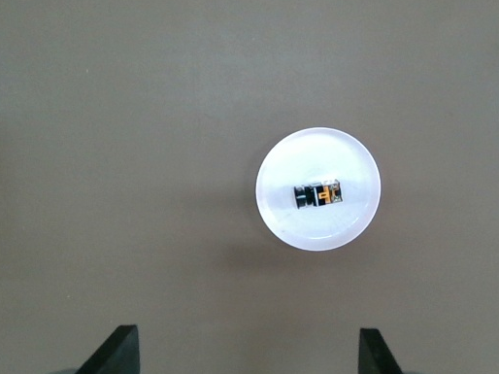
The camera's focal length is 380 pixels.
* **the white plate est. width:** 18.6 centimetres
